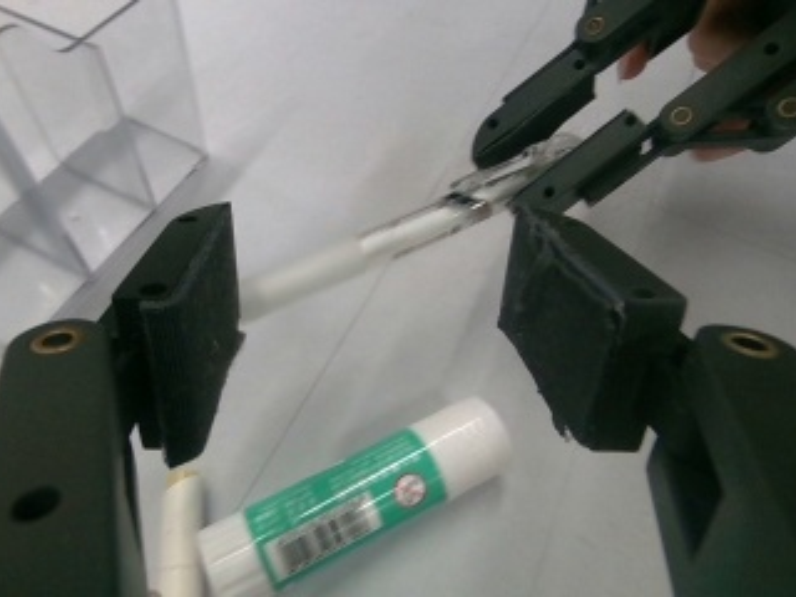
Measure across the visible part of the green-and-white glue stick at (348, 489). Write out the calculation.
Real size ≈ 2.3 cm
Edges: (336, 464), (373, 538)
Apparent size = sqrt((373 - 336)^2 + (538 - 464)^2) = 83 px
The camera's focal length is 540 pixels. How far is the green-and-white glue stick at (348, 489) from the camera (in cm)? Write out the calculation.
Distance from the camera = focal length * real size / apparent size = 540 * 2.3 / 83 = 15.0 cm
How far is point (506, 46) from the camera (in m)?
0.316
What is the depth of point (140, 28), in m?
0.184
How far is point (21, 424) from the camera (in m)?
0.061
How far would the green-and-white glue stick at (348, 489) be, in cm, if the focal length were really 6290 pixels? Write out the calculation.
Distance from the camera = focal length * real size / apparent size = 6290 * 2.3 / 83 = 174.3 cm
